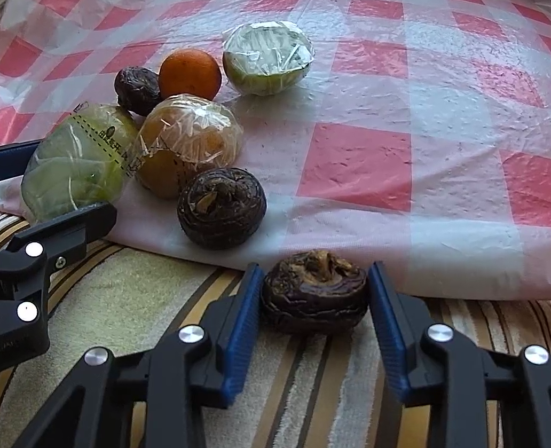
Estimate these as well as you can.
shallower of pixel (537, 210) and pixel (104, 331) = Pixel (104, 331).
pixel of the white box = Not in this picture.
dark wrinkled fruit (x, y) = (315, 291)
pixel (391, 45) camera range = 23 centimeters.
